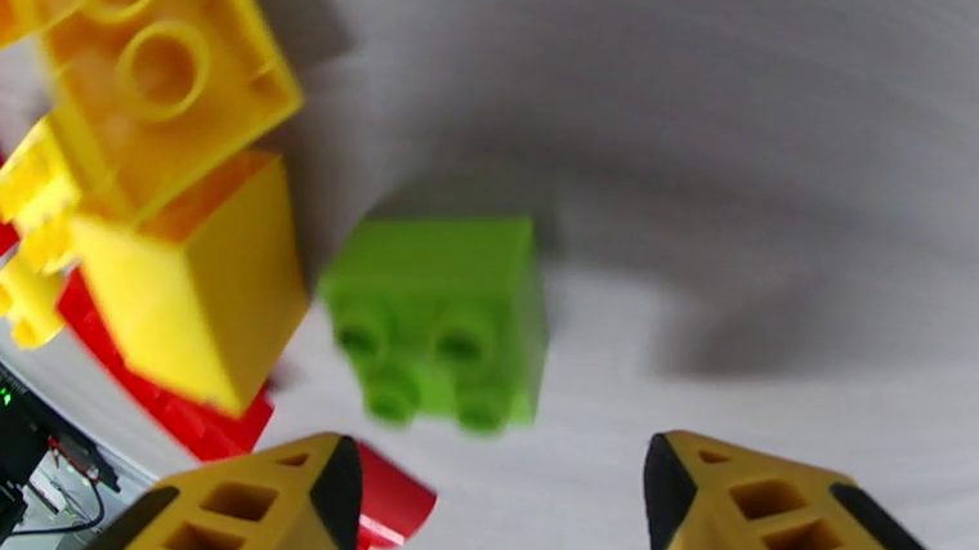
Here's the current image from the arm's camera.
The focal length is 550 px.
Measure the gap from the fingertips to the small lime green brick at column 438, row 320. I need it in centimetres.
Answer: 4
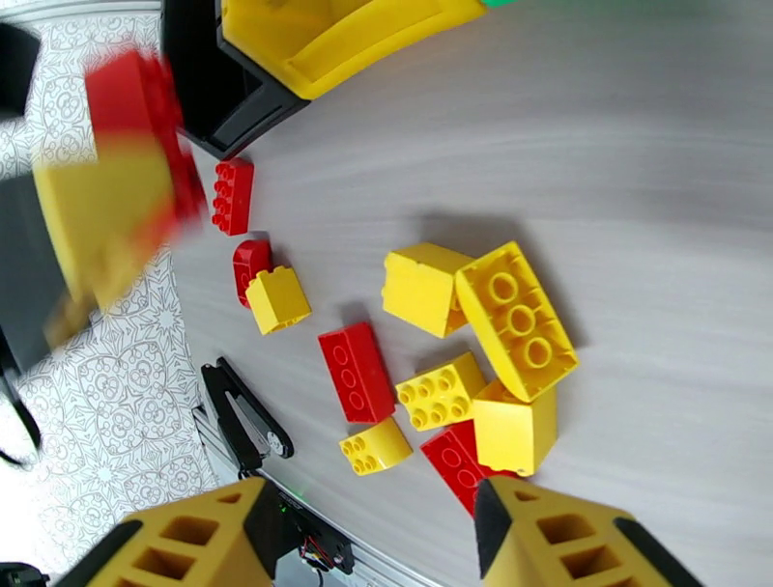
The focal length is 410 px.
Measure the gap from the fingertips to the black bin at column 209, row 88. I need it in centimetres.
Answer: 32
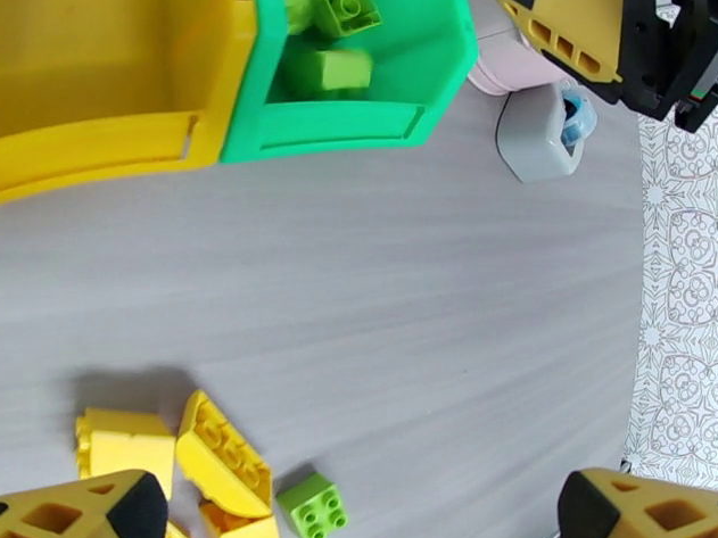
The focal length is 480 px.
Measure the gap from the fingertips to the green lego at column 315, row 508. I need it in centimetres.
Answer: 18
